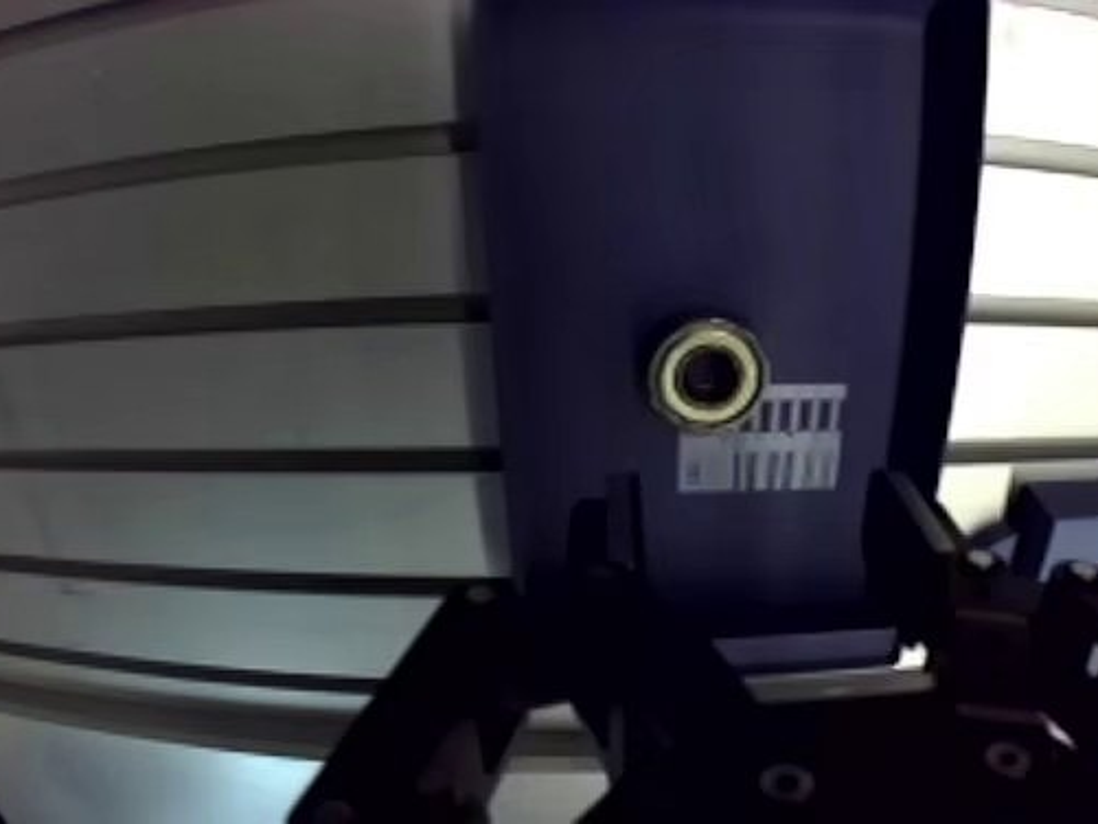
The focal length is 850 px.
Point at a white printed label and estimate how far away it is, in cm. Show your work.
Position in the image: (774, 456)
Endpoints: (680, 438), (840, 438)
Span in pixels = 840 - 680 = 160 px
Actual span ≈ 5.0 cm
Distance from the camera = focal length · actual span / span in pixels = 850 · 5.0 / 160 = 26.6 cm
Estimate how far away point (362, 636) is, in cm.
29.4
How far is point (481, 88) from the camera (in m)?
0.192
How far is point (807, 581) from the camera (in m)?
0.275
